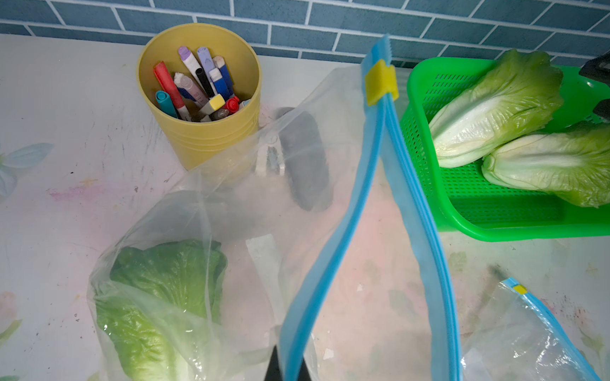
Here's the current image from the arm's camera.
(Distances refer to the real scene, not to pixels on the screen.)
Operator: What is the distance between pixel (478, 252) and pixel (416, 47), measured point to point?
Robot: 14.7 inches
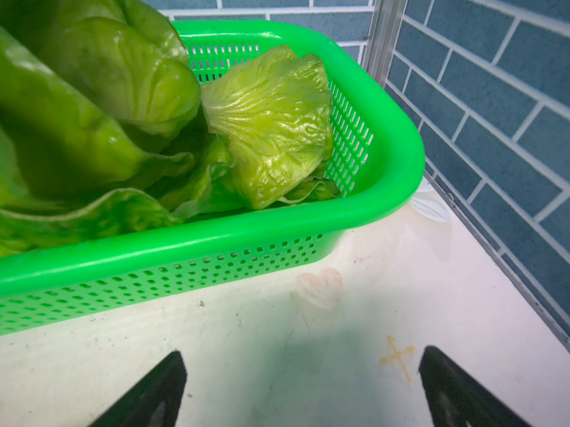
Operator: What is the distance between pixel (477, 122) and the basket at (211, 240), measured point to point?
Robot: 12.7 inches
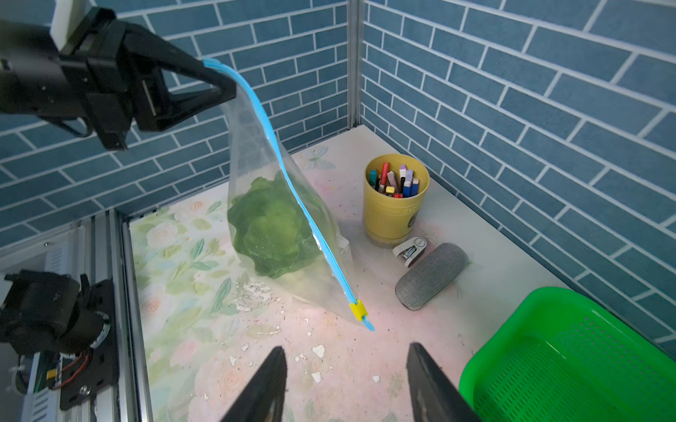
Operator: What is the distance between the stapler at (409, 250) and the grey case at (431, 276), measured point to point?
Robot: 2.7 inches
